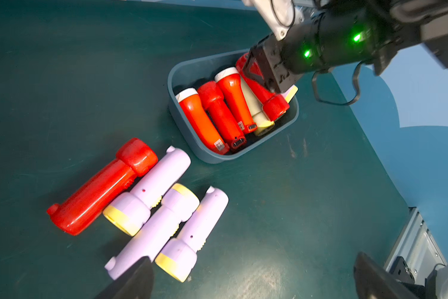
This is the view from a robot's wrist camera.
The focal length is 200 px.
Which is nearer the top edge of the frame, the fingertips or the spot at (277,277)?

the fingertips

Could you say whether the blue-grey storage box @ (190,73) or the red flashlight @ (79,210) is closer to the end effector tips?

the red flashlight

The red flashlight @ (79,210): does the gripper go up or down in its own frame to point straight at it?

down

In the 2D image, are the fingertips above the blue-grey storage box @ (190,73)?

no

